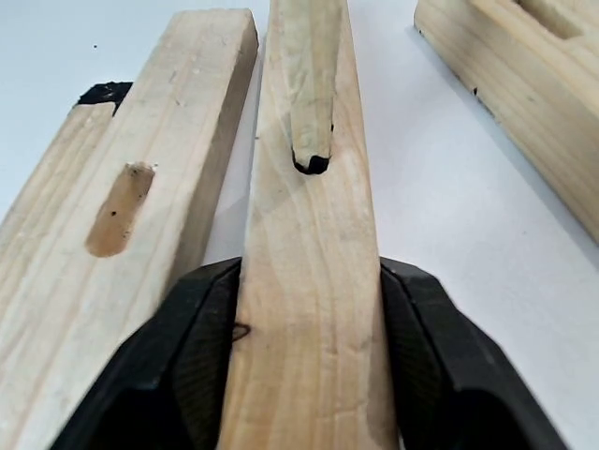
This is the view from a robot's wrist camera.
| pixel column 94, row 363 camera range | 7.2 centimeters. |
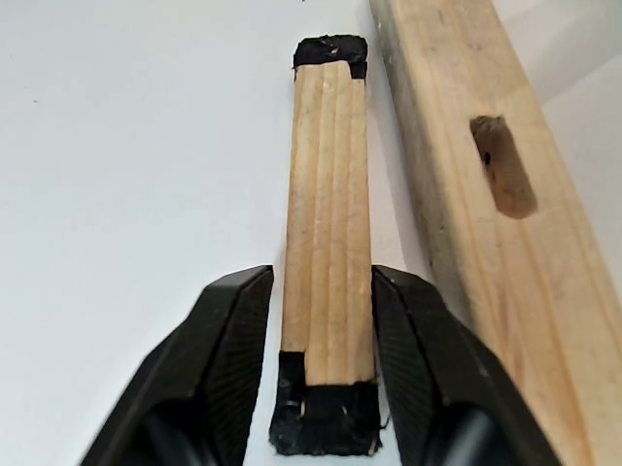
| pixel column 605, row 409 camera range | 6.5 centimeters. |
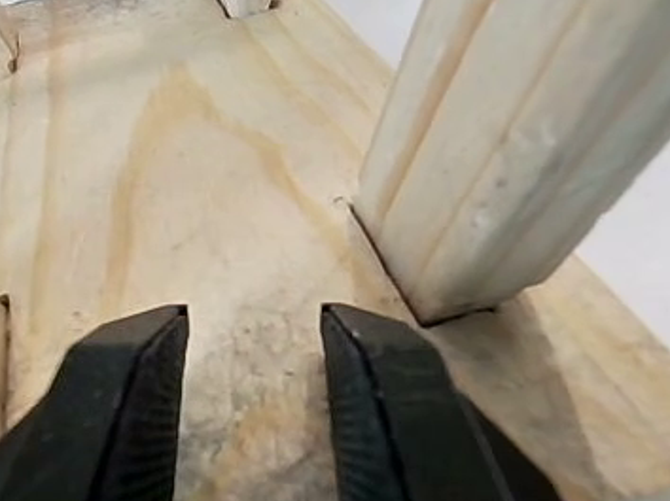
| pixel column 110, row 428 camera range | 5.9 centimeters. |
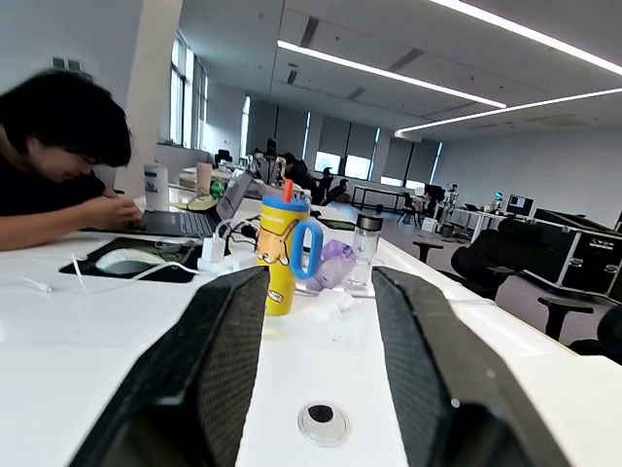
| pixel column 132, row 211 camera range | 80.0 centimeters. |
